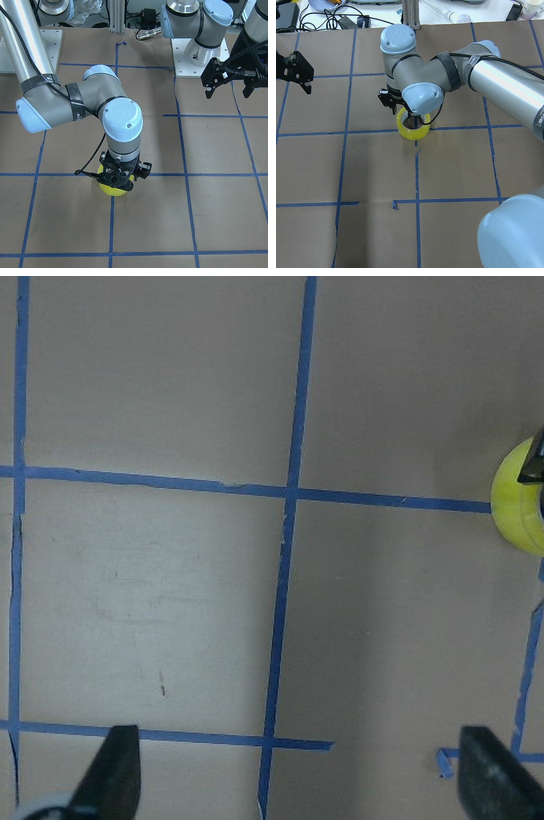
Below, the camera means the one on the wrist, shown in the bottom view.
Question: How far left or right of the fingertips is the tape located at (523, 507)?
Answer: 0.204 m to the right

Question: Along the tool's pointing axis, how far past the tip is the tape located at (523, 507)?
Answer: 0.276 m

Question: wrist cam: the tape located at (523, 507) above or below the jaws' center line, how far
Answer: 0.061 m up

